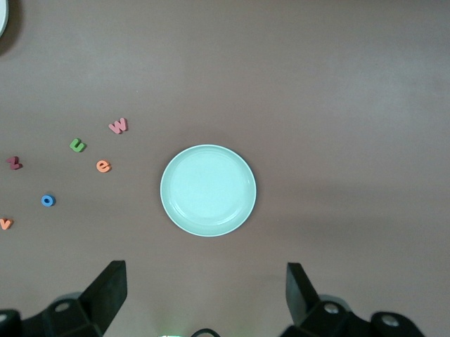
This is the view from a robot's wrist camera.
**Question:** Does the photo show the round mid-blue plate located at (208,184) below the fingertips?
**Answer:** No.

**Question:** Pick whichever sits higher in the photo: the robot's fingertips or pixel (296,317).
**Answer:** In the photo, the robot's fingertips appear higher than pixel (296,317).

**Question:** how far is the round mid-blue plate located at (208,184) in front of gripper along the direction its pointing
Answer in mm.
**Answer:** 415 millimetres forward.

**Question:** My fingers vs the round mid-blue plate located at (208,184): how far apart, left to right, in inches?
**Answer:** Just about 0.9 inches to the left.

